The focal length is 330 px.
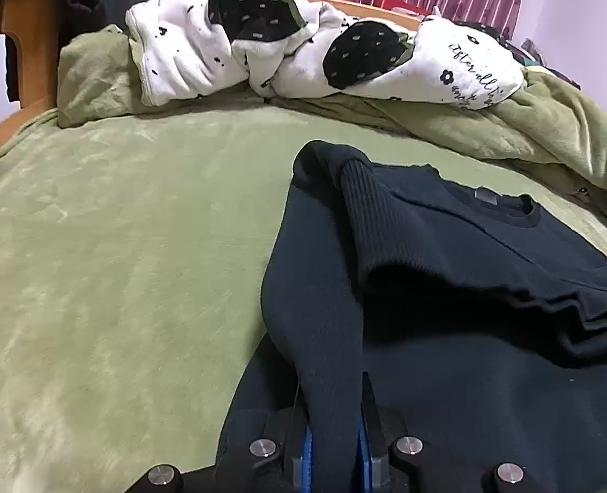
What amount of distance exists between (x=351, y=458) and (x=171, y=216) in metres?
0.237

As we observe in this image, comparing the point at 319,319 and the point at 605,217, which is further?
the point at 605,217

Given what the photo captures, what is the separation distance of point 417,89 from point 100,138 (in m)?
0.490

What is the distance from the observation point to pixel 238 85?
533mm

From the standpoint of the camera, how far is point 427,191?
0.331 m

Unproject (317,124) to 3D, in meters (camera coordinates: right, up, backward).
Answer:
(0.019, 0.200, -0.510)

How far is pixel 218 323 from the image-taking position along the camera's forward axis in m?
0.181

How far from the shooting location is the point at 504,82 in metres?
0.477

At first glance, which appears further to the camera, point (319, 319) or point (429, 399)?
point (429, 399)

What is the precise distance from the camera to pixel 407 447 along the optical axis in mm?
66

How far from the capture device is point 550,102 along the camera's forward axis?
48.9 centimetres

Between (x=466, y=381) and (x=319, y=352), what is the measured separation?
0.346 ft

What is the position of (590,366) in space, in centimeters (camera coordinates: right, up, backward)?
(22.8, -8.5, -17.5)

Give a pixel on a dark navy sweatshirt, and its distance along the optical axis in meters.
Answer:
(498, 324), 0.197 meters

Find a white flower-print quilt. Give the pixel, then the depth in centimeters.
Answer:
(315,51), 49.5 centimeters

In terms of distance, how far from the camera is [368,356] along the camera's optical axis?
16.5 centimetres

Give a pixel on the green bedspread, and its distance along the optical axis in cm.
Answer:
(96, 276), 19.5 cm

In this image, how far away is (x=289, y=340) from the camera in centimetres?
11.6

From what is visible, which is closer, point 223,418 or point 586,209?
point 223,418

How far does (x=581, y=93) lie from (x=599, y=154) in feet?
0.471

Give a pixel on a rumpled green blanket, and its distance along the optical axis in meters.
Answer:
(524, 121), 0.490 meters
